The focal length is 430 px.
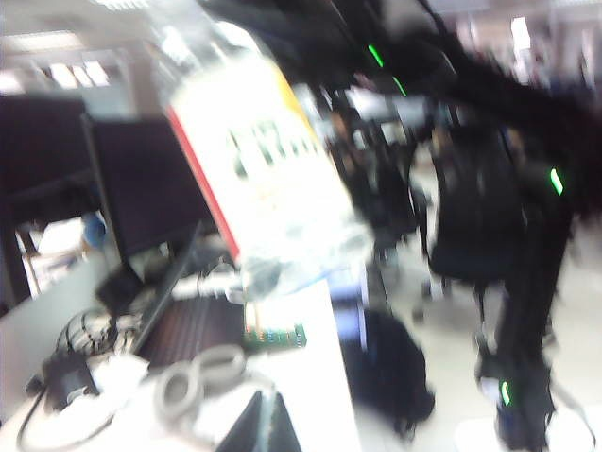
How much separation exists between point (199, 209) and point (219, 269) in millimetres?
216

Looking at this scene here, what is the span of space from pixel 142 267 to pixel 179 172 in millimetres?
316

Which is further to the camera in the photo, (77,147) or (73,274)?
(77,147)

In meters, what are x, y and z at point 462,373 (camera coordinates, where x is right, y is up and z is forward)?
(0.832, -0.757, 2.199)

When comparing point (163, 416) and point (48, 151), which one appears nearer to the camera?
point (163, 416)

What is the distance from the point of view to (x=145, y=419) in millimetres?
706

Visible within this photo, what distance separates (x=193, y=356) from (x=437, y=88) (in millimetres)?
681

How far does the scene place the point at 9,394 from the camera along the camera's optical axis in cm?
76.2

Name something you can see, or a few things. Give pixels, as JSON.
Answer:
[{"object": "plastic bottle", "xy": [265, 178]}]

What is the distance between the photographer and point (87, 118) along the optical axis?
3.475ft

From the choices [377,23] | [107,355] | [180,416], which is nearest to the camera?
[377,23]

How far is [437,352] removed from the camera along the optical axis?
2385 millimetres

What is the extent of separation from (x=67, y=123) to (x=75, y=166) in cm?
12.4

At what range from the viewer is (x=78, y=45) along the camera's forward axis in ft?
17.713

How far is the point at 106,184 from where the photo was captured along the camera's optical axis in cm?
108.6

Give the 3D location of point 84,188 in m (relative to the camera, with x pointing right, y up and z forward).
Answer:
(-0.636, 0.110, 1.282)

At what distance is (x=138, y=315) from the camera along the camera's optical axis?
1069 millimetres

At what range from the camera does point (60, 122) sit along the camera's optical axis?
47.60 inches
